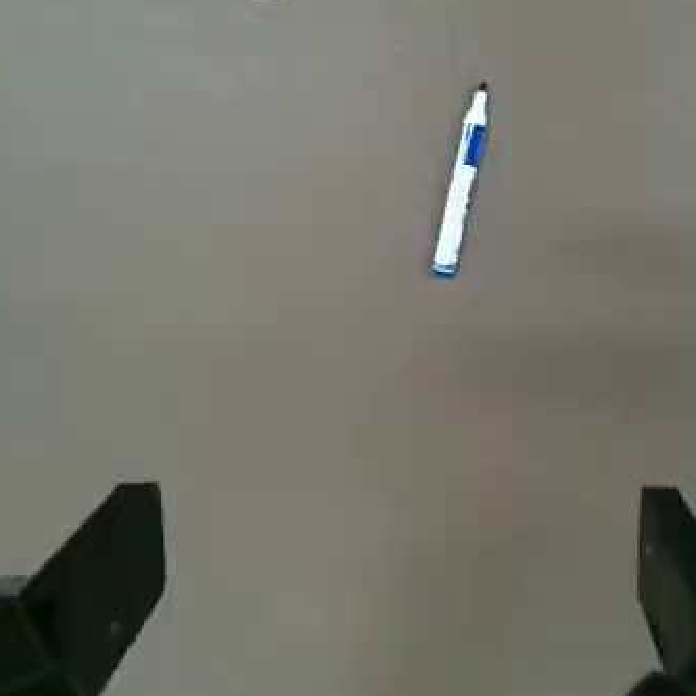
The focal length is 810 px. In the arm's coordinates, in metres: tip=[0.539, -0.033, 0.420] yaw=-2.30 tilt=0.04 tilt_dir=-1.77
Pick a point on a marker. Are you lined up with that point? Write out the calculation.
Marker: pixel (475, 120)
Going straight down, the gripper lands at: (427, 244)
Offset right in the picture ≈ 0.034 m
Offset up in the picture ≈ 0.085 m
Picture right, in the arm's axes = (cos(yaw), sin(yaw)) = (cos(-2.30), sin(-2.30)) = (-0.666, -0.746)
Picture up, in the arm's axes = (-sin(yaw), cos(yaw)) = (0.746, -0.666)
Move = offset right × picture right + offset up × picture up = 0.034 × (-0.666, -0.746) + 0.085 × (0.746, -0.666) = (0.041, -0.082) m
Target = tip + move = (0.539, -0.033) + (0.041, -0.082) = (0.580, -0.115) m
Length of the move = √(0.041² + (-0.082)²) = 0.092 m
Lined up (within 0.02 m)? 0.092 ≥ 0.02, so no
